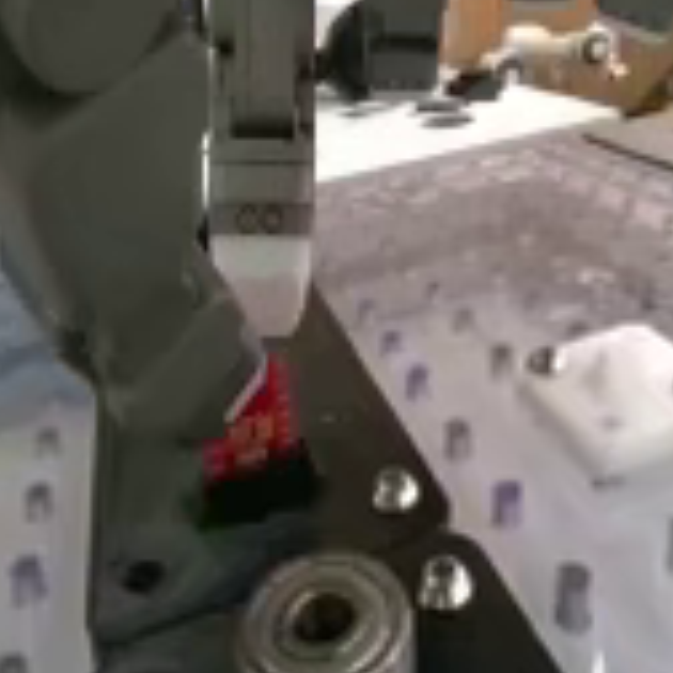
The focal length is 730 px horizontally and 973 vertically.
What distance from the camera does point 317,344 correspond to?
20.5cm

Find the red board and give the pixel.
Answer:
(253, 424)

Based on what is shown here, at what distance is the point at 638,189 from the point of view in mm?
309

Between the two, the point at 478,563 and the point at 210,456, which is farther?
the point at 210,456

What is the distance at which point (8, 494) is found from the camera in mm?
185

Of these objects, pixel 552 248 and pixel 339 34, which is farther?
pixel 339 34

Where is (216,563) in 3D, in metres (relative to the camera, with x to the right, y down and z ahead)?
(-0.022, 0.031, 0.138)

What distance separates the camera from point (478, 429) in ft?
0.584

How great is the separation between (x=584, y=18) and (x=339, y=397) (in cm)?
296.4

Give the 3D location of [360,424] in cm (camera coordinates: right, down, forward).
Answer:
(0.6, 1.5, 17.0)

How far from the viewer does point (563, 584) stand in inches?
5.30

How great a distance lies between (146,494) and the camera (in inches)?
6.22

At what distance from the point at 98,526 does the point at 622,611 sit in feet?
0.330

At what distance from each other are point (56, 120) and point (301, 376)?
4.91 inches

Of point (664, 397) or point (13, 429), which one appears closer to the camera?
point (664, 397)

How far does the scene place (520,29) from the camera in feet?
8.363

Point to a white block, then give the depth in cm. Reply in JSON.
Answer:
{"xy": [643, 397], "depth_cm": 16.5}

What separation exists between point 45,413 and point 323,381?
0.087m

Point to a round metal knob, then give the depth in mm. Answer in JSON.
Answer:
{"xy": [328, 654], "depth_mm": 95}

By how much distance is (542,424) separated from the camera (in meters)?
0.175
